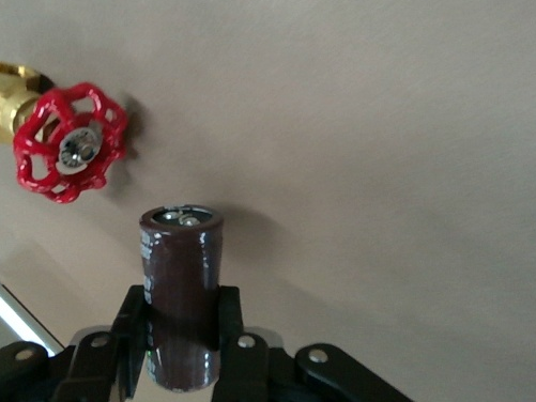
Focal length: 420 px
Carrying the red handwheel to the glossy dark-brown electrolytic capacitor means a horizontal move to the right in the frame.
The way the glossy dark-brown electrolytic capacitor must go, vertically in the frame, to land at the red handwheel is up.
